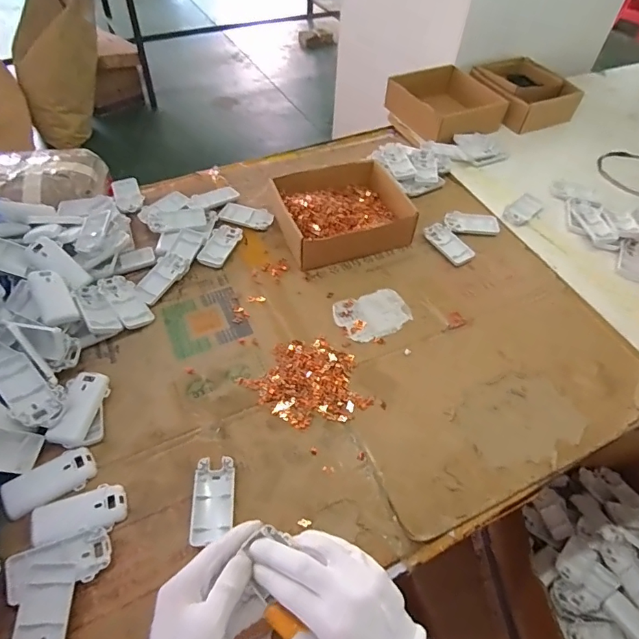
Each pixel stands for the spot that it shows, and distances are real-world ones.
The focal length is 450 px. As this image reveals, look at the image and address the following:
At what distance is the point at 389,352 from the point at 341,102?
1178 mm

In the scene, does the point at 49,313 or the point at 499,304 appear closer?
the point at 49,313

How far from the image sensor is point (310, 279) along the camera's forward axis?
72.2 centimetres

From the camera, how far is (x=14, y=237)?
69.7 centimetres

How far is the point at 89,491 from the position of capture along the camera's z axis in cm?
51.1

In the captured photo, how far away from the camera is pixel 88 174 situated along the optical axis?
124.0 centimetres

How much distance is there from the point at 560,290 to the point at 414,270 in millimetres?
235

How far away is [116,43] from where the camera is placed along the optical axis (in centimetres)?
217.1

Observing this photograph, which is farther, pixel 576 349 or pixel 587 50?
pixel 587 50

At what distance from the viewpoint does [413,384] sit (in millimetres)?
611

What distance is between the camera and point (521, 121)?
97.2 centimetres

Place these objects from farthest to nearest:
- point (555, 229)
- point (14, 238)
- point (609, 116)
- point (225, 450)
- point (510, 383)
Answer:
point (609, 116) → point (555, 229) → point (14, 238) → point (510, 383) → point (225, 450)

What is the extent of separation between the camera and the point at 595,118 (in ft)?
3.437

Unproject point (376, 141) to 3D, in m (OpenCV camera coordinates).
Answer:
(0.127, -0.401, 1.011)

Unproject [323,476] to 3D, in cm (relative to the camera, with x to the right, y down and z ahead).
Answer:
(0.5, 18.9, 53.8)

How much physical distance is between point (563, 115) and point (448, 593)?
40.67 inches

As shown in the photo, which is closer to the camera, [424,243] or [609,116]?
[424,243]

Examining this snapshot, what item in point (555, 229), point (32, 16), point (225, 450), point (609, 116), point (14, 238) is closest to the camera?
point (225, 450)

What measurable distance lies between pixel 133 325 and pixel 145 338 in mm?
25

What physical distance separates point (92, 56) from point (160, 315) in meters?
1.717

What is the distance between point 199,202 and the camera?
2.634 ft

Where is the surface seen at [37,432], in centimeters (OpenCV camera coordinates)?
(-32.8, 13.2, 52.2)

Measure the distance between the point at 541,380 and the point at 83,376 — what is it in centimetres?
61.6
